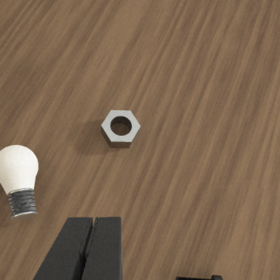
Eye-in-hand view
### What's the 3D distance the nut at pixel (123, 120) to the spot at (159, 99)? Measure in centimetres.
approximately 3.9 cm

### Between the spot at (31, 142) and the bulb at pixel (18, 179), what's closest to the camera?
the bulb at pixel (18, 179)

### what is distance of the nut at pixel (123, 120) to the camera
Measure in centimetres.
approximately 29.0 cm

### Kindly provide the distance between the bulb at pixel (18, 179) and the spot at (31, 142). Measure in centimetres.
approximately 4.4 cm

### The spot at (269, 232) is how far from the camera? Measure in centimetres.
approximately 27.8 cm

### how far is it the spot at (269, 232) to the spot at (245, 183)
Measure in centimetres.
approximately 4.0 cm

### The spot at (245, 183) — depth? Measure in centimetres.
approximately 29.1 cm

